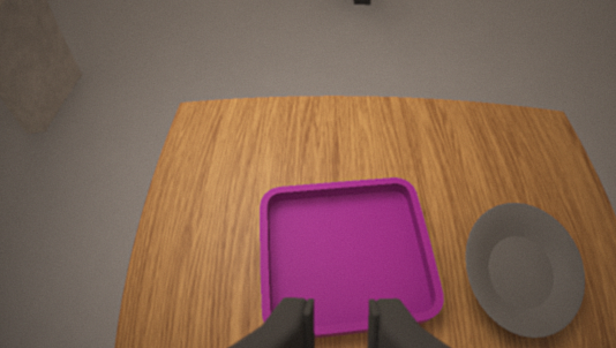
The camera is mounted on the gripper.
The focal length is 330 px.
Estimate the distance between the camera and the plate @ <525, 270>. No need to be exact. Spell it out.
Ten inches.
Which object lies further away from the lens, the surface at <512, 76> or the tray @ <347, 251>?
The surface at <512, 76>.
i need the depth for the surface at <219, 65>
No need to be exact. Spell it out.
Sixty-two inches.
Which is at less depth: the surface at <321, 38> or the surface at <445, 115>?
The surface at <445, 115>.
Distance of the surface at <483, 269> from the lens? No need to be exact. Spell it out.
Eleven inches.
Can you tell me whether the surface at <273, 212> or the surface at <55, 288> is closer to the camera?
The surface at <273, 212>.
